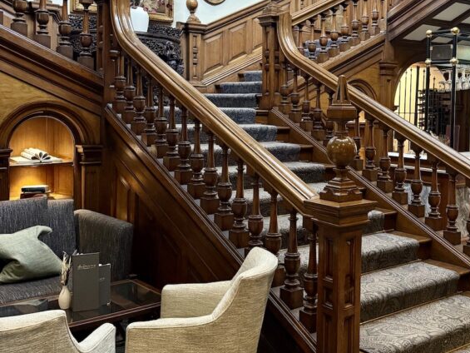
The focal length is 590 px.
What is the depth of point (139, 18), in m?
5.340
